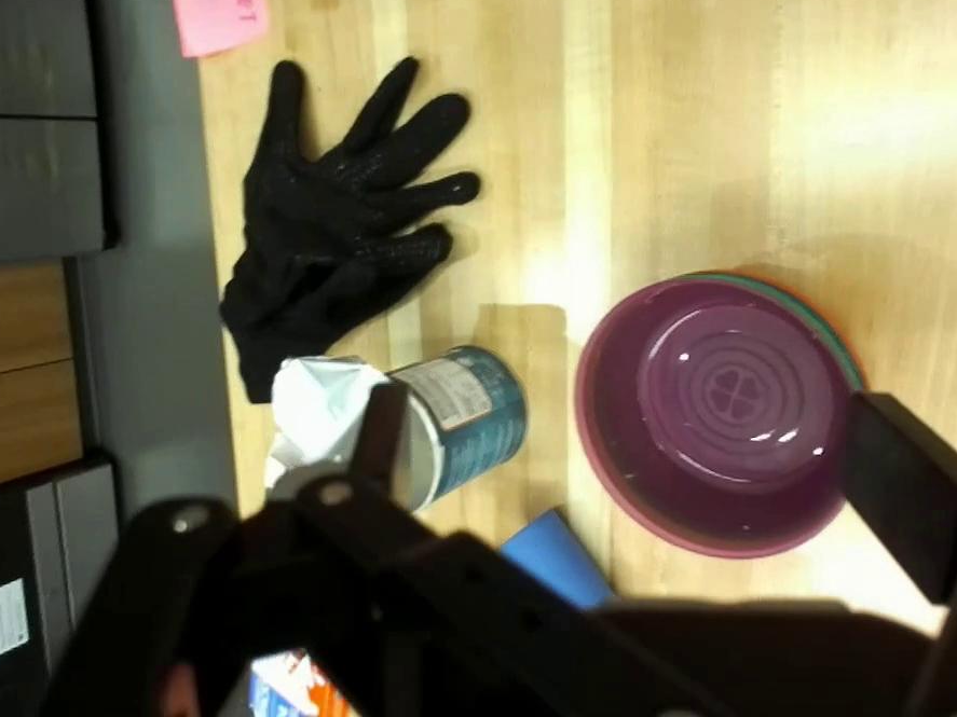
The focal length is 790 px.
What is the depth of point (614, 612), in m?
0.093
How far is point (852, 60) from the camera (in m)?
0.331
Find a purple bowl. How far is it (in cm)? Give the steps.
Pixel: (711, 386)
Edge pixels: (701, 553), (721, 282)
Apparent span = sqrt((721 - 701)**2 + (553 - 282)**2) = 272 px
Actual span ~ 11.8 cm
Distance from the camera = focal length * actual span / apparent span = 790 * 11.8 / 272 = 34.3 cm
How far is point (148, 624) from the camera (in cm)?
8.6
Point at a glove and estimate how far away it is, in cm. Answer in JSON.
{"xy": [327, 267], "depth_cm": 49.2}
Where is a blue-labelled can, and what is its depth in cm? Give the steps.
Pixel: (466, 422)
Edge pixels: (428, 360), (473, 478)
Apparent span = sqrt((473 - 428)**2 + (478 - 360)**2) = 126 px
Actual span ~ 6.9 cm
Distance from the camera = focal length * actual span / apparent span = 790 * 6.9 / 126 = 43.3 cm
